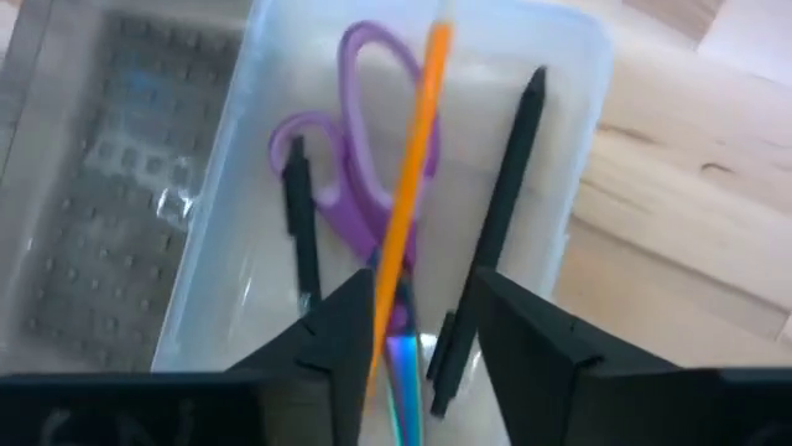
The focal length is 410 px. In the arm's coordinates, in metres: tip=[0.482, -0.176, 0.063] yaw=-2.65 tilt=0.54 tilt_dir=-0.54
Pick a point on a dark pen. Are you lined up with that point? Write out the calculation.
Dark pen: at (458, 332)
Where the gripper would land: (464, 280)
Offset right in the image ≈ -0.002 m
Offset up in the image ≈ -0.021 m
Image right, in the arm's axes = (cos(yaw), sin(yaw)) = (cos(-2.65), sin(-2.65)) = (-0.882, -0.472)
Image up, in the arm's axes = (-sin(yaw), cos(yaw)) = (0.472, -0.882)
Move = offset right × image right + offset up × image up = -0.002 × (-0.882, -0.472) + (-0.021) × (0.472, -0.882) = (-0.008, 0.019) m
New position = tip + move = (0.482, -0.176) + (-0.008, 0.019) = (0.474, -0.157) m
Length of the move = √((-0.008)² + 0.019²) = 0.021 m
Lined up (within 0.02 m)? 0.021 ≥ 0.02, so no
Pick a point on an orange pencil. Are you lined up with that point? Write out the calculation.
Orange pencil: at (402, 200)
Where the gripper would land: (464, 280)
Offset right in the image ≈ -0.020 m
Offset up in the image ≈ 0.031 m
Image right, in the arm's axes = (cos(yaw), sin(yaw)) = (cos(-2.65), sin(-2.65)) = (-0.882, -0.472)
Image up, in the arm's axes = (-sin(yaw), cos(yaw)) = (0.472, -0.882)
Move = offset right × image right + offset up × image up = -0.020 × (-0.882, -0.472) + 0.031 × (0.472, -0.882) = (0.032, -0.018) m
New position = tip + move = (0.482, -0.176) + (0.032, -0.018) = (0.514, -0.194) m
Length of the move = √(0.032² + (-0.018)²) = 0.037 m
Lined up (within 0.02 m)? 0.037 ≥ 0.02, so no
